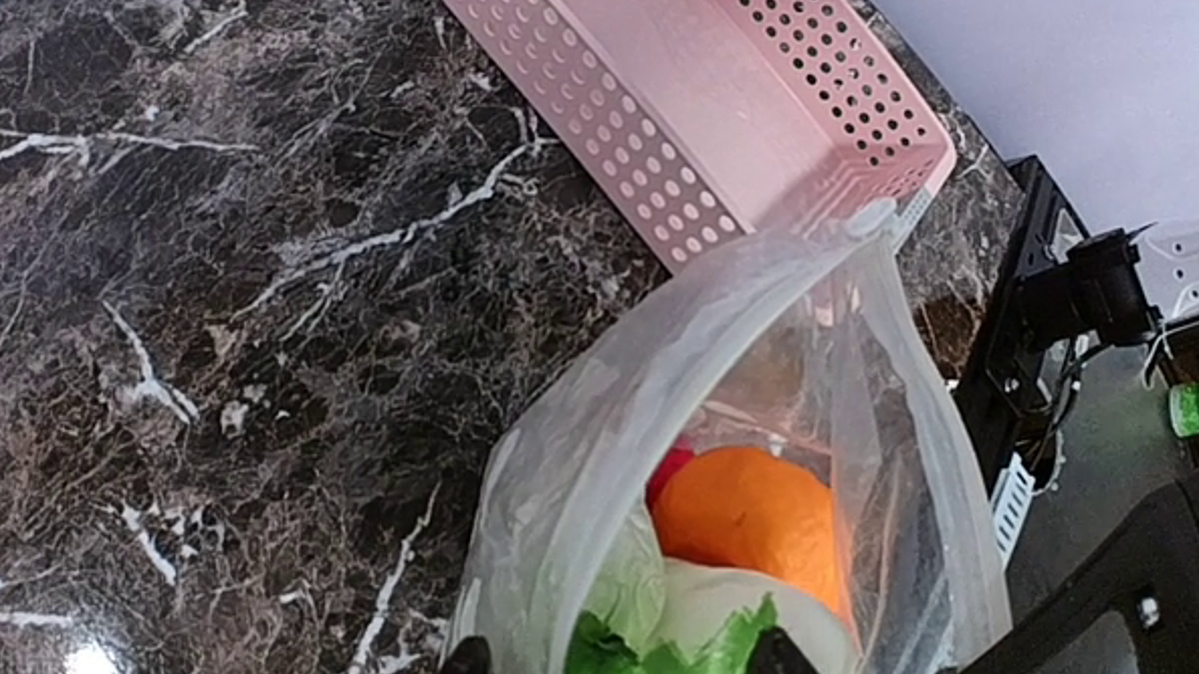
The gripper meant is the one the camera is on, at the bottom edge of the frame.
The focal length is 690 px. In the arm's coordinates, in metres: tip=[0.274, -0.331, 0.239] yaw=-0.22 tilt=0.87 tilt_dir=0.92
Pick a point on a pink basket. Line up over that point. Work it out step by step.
Pink basket: pixel (673, 33)
Going straight down, the gripper lands at: (401, 576)
Gap right in the image ≈ 0.149 m
Gap up in the image ≈ 0.340 m
Image right, in the arm's axes = (cos(yaw), sin(yaw)) = (cos(-0.22), sin(-0.22)) = (0.976, -0.218)
Image up, in the arm's axes = (-sin(yaw), cos(yaw)) = (0.218, 0.976)
Move = gap right · image right + gap up · image up = 0.149 · (0.976, -0.218) + 0.340 · (0.218, 0.976) = (0.220, 0.299) m
New position = tip + move = (0.274, -0.331) + (0.220, 0.299) = (0.494, -0.032) m
Length of the move = √(0.220² + 0.299²) = 0.371 m
Already lined up (within 0.02 m)? 0.371 ≥ 0.02, so no
